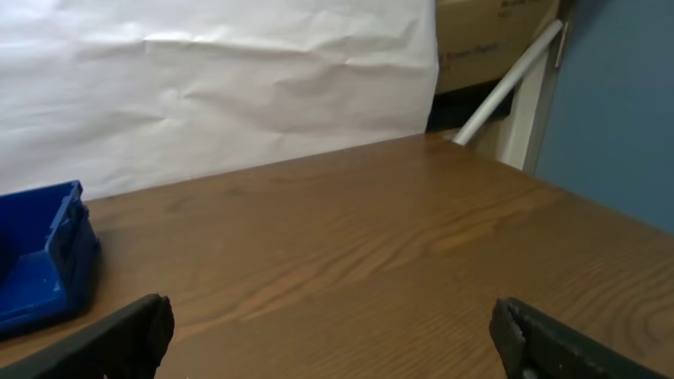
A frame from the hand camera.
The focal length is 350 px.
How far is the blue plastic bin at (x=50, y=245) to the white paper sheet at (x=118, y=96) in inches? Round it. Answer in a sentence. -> In the real scene, the blue plastic bin at (x=50, y=245) and the white paper sheet at (x=118, y=96) are separated by 11 inches, point to point.
